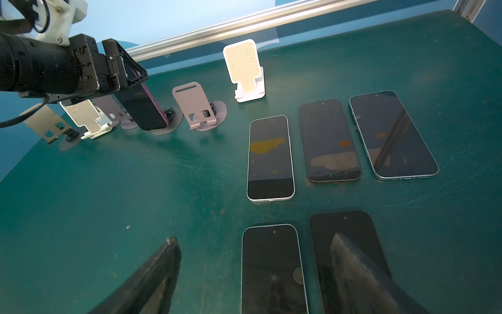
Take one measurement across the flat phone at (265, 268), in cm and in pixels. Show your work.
Actual size: about 7.0 cm
Endpoints: (241, 268), (301, 268)
Size in the image = 301 - 241 = 60 px
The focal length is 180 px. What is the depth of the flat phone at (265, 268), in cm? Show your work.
Depth = focal length * actual size / size in the image = 180 * 7.0 / 60 = 21.0 cm
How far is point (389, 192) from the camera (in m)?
0.222
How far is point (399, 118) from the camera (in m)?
0.269
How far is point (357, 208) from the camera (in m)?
0.222
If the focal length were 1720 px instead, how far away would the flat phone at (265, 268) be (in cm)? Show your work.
Depth = focal length * actual size / size in the image = 1720 * 7.0 / 60 = 200.7 cm
